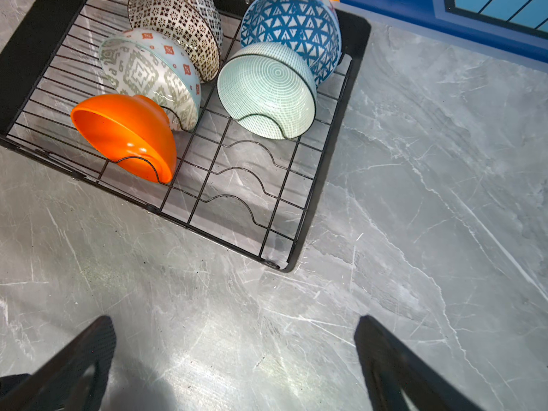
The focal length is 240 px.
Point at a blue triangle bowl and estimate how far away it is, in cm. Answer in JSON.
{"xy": [293, 20], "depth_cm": 25.0}
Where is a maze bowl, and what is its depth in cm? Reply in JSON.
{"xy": [146, 75], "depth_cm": 30.5}
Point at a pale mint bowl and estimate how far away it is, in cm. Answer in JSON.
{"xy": [267, 90], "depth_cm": 27.9}
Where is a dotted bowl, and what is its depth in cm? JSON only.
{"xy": [179, 20], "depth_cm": 24.4}
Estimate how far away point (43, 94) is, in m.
0.35
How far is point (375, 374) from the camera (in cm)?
8.5
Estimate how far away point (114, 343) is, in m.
0.09
